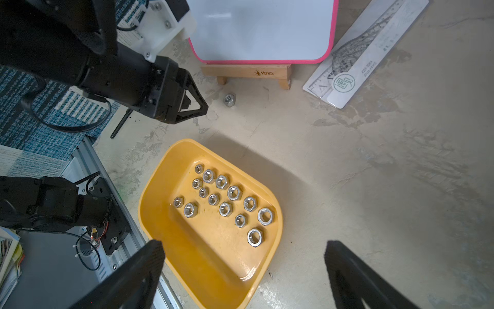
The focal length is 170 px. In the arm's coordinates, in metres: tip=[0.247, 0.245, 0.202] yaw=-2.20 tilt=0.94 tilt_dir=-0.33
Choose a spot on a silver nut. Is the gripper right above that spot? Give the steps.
Silver nut: pixel (265, 211)
Going straight down, the gripper lands at: (292, 242)
Offset right in the picture ≈ -0.040 m
Offset up in the picture ≈ 0.041 m
Picture right, in the arm's axes = (cos(yaw), sin(yaw)) = (cos(-2.20), sin(-2.20)) = (-0.589, -0.808)
Picture up, in the arm's axes = (-sin(yaw), cos(yaw)) = (0.808, -0.589)
Move = offset right * picture right + offset up * picture up = -0.040 * (-0.589, -0.808) + 0.041 * (0.808, -0.589) = (0.057, 0.008) m
Target = tip + move = (0.247, 0.245) + (0.057, 0.008) = (0.304, 0.253) m
Length of the move = sqrt(0.057^2 + 0.008^2) = 0.058 m
Lined up (within 0.02 m)? 0.058 >= 0.02, so no
